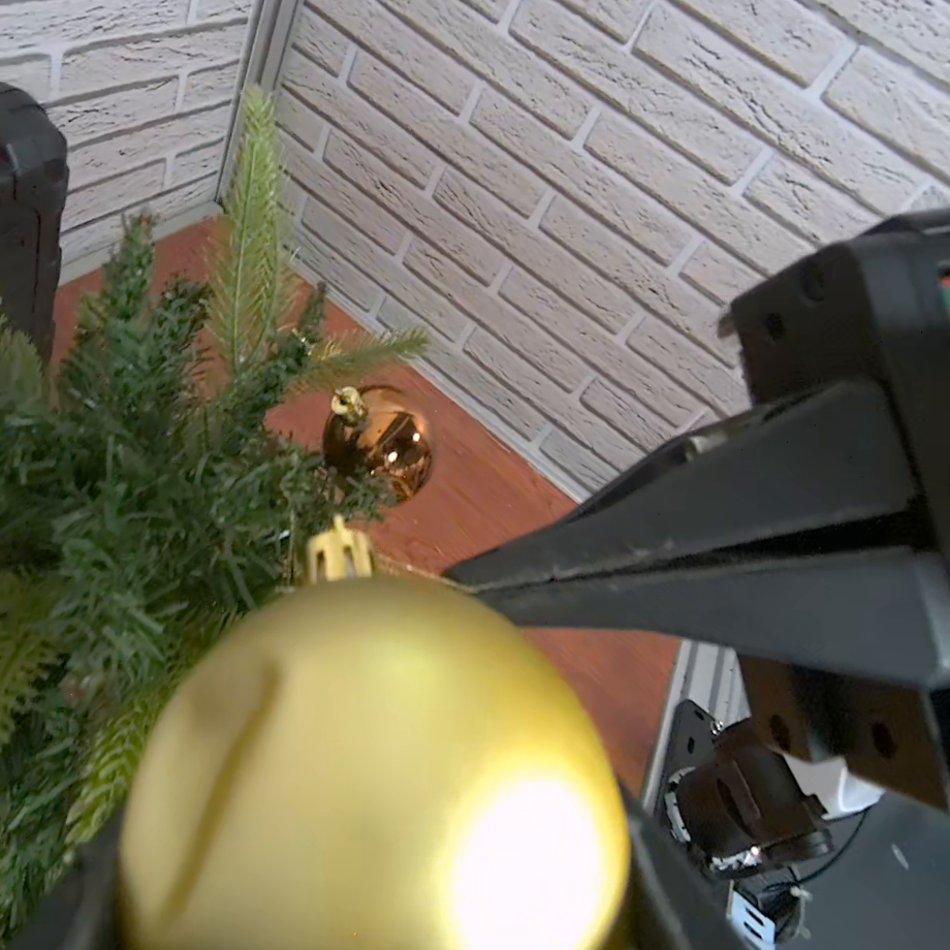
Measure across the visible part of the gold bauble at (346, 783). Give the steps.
Physical size ≈ 5.2 cm
Endpoints: (132, 783), (615, 783)
Size in the image = 615 − 132 = 483 px
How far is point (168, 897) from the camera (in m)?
0.066
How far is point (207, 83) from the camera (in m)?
0.790
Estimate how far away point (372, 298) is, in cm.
92.2
